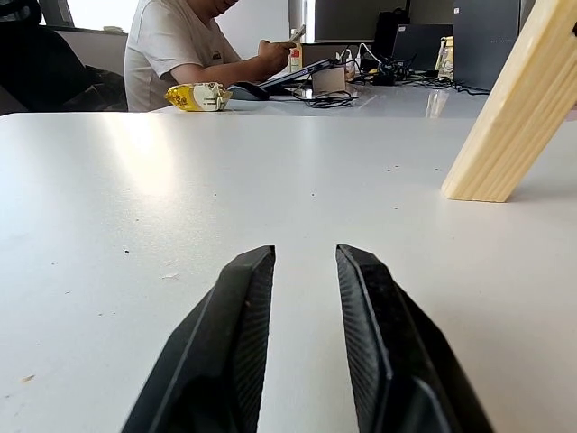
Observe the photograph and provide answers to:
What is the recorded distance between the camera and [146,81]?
83.8 cm

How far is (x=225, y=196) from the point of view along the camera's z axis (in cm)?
20.1

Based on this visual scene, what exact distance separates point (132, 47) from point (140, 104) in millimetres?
153

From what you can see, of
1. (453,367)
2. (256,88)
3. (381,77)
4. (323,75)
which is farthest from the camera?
(381,77)

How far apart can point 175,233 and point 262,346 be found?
0.112m

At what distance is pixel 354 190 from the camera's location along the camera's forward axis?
8.08 inches

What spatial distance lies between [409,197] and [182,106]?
42.6 cm

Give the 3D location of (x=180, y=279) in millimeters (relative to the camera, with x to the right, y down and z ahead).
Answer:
(-55, 21, 129)

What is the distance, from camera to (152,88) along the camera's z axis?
849 mm

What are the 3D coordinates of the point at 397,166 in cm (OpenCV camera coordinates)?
(8.9, -6.1, 24.6)

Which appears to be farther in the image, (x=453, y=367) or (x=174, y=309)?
(x=174, y=309)

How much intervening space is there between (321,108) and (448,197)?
1.290 feet

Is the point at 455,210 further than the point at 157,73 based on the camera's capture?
No

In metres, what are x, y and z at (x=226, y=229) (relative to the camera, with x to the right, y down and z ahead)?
(-0.043, -0.003, 0.163)

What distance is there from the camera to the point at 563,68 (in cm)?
12.4

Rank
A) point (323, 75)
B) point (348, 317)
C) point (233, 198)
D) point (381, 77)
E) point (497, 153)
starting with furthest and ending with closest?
1. point (381, 77)
2. point (323, 75)
3. point (233, 198)
4. point (497, 153)
5. point (348, 317)

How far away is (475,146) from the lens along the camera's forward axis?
0.160m

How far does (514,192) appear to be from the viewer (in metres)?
0.196

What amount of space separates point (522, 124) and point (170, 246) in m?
0.199

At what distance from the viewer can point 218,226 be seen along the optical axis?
166 mm

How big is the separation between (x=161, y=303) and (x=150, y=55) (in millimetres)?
915

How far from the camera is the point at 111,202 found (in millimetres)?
192
